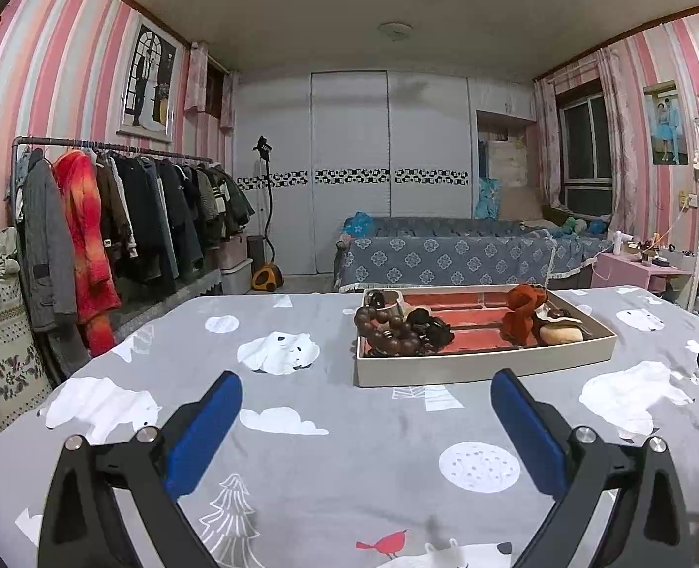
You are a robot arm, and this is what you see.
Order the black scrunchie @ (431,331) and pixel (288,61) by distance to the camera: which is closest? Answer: The black scrunchie @ (431,331)
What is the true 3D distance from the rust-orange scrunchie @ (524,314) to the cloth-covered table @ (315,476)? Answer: 30.5 cm
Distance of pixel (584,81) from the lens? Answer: 187.2 cm
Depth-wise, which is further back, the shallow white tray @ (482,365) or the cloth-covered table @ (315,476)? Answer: The shallow white tray
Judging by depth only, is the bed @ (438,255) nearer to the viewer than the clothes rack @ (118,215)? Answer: Nope
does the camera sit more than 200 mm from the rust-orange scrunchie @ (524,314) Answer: Yep
